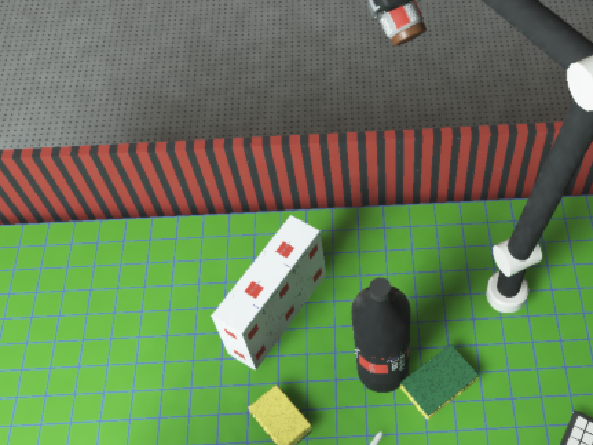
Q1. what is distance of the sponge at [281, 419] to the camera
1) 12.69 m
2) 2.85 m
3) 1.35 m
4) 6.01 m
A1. 3) 1.35 m

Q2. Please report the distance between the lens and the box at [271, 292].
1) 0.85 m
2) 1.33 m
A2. 2) 1.33 m

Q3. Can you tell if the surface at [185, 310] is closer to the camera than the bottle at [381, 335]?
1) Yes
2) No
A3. 2) No

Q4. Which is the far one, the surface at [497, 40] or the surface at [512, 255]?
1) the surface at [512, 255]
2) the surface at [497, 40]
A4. 2) the surface at [497, 40]

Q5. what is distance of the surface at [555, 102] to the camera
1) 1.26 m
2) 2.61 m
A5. 2) 2.61 m

